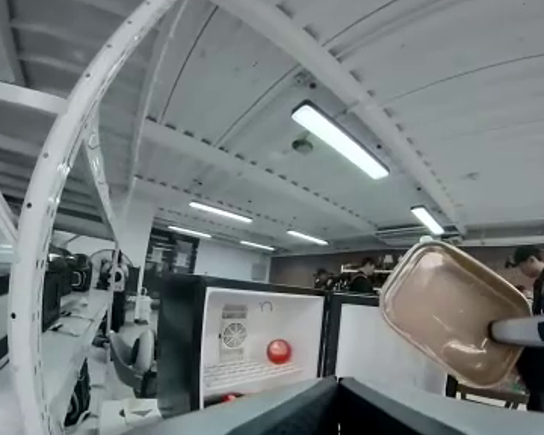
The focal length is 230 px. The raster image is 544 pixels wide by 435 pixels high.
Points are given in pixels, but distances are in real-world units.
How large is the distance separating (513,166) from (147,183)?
5662 mm

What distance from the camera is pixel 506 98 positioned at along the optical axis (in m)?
1.19

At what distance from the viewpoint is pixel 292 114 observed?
5.813 ft

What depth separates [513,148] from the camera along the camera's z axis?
1.56m

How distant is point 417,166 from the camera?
226.7 centimetres

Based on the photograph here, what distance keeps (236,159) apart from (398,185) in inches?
90.15

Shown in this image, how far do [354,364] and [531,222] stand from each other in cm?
484.3

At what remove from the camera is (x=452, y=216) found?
3.09 metres

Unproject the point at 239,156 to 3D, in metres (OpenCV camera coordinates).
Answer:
(-0.451, -0.835, 3.232)

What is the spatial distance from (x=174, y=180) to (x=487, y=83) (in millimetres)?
4530

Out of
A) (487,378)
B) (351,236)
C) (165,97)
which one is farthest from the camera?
(351,236)

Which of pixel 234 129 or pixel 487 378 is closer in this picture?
pixel 487 378

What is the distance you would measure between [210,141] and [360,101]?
1932 millimetres

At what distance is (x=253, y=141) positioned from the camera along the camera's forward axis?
284.7cm

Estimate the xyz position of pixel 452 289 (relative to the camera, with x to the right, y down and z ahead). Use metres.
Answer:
(0.203, 0.075, 0.197)

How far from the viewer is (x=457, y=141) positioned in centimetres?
185.9

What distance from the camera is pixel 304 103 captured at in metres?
1.66

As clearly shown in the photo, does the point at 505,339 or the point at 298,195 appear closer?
the point at 505,339

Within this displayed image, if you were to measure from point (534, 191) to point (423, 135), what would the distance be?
2.02 meters

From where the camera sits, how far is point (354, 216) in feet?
14.38

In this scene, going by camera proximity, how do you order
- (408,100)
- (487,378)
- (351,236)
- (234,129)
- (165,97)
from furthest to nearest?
(351,236) > (234,129) > (165,97) > (408,100) > (487,378)

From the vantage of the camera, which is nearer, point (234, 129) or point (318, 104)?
point (318, 104)

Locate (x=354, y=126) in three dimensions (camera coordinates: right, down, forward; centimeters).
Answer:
(78.2, -95.3, 219.3)
